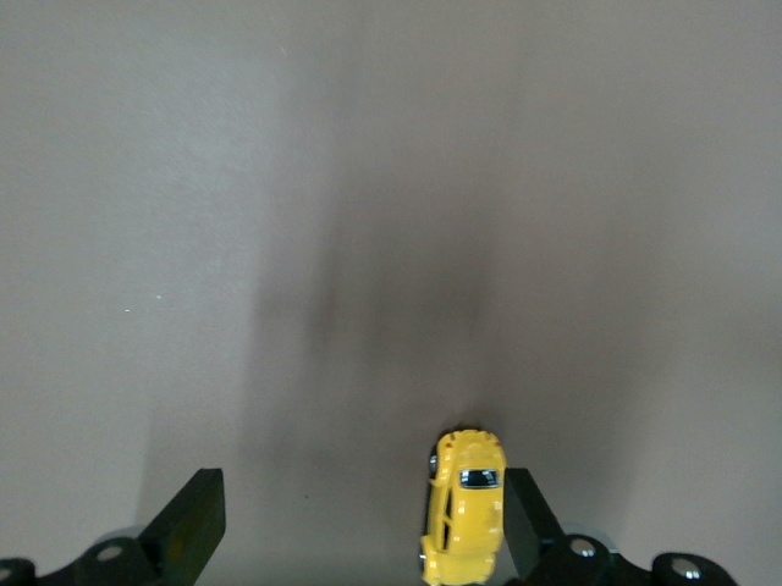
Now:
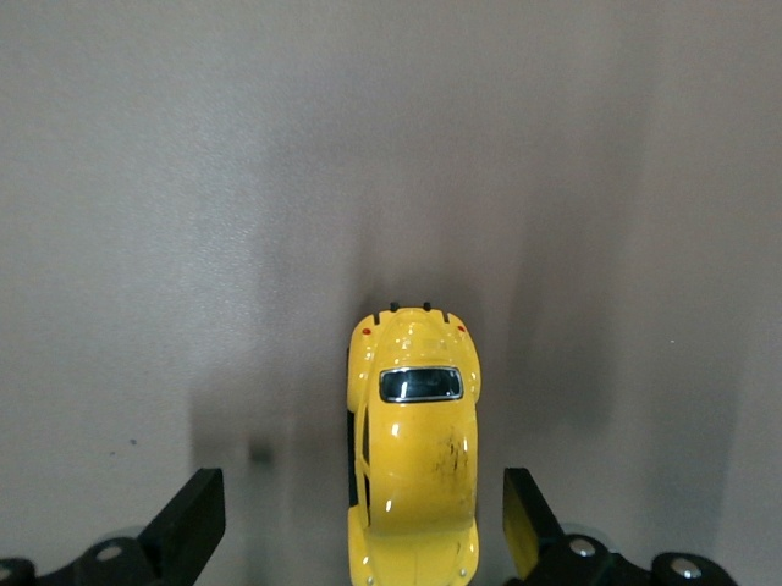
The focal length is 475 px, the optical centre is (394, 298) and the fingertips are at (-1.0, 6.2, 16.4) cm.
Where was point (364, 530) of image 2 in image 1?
[437, 551]
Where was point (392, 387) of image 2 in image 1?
[468, 479]
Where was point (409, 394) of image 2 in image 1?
[477, 483]
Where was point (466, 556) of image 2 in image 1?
[486, 564]
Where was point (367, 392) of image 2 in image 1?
[450, 480]
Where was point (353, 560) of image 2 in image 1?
[427, 566]
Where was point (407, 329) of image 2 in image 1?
[471, 446]
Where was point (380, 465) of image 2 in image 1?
[456, 520]
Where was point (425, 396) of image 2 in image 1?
[485, 484]
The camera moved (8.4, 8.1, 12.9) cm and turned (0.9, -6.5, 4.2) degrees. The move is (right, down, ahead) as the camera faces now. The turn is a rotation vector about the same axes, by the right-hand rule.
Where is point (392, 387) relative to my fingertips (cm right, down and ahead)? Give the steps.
Match in image 1: (468, 479)
Lens distortion: small
With the camera's turn undone = (468, 479) rotated by (-0.9, 6.5, -4.2) degrees = (539, 484)
Parallax in x = 539 - 392 = 147 px
Pixels from centre = 539 - 394 = 145 px
Depth = (focal length × move right - pixels from centre × move ahead) / parallax = (475 × 8.4 - 145 × 12.9) / 147 = (3990 - 1870.5) / 147 = 2119.5 / 147 = 14.4 cm
Right of the camera = (x - centre x) × depth / focal length = (392 - 394) × 14.4 / 475 = -0.1 cm
Down from the camera = (y - centre y) × depth / focal length = (387 - 298) × 14.4 / 475 = 2.7 cm
From the fingertips = (right, down, depth) - fingertips = (-0.1, 2.7, 14.4) - (-1.0, 6.2, 16.4) = (0.9, -3.5, -2.0) cm
If I closed now, would that point be between the fingertips? no
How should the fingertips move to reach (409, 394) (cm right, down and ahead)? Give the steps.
Match in image 1: (477, 483)
Lens distortion: small
With the camera's turn undone = (477, 483) rotated by (-0.9, 6.5, -4.2) degrees = (549, 488)
Parallax in x = 549 - 409 = 140 px
Pixels from centre = 549 - 394 = 155 px
Depth = (focal length × move right - pixels from centre × move ahead) / parallax = (475 × 8.4 - 155 × 12.9) / 140 = (3990 - 1999.5) / 140 = 1990.5 / 140 = 14.2 cm
Right of the camera = (x - centre x) × depth / focal length = (409 - 394) × 14.2 / 475 = 0.4 cm
Down from the camera = (y - centre y) × depth / focal length = (394 - 298) × 14.2 / 475 = 2.9 cm
From the fingertips = (right, down, depth) - fingertips = (0.4, 2.9, 14.2) - (-1.0, 6.2, 16.4) = (1.4, -3.3, -2.2) cm
If I closed now, would that point be between the fingertips? no
